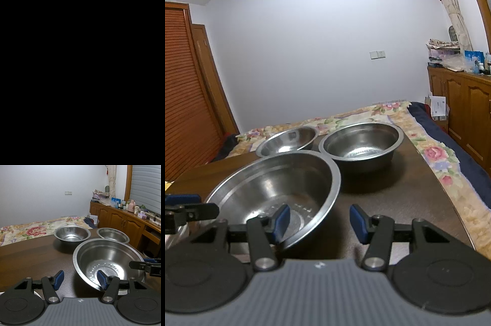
need distance the medium deep bowl at (x=289, y=140) to point (x=368, y=82) Answer: 1.82 meters
Depth to the medium deep bowl at (x=289, y=140), please. Answer: 0.40 meters
i need the depth for point (x=425, y=86) Answer: 1.84 meters
Can you tell how far point (x=354, y=145) is from the camera? Answer: 0.32 meters
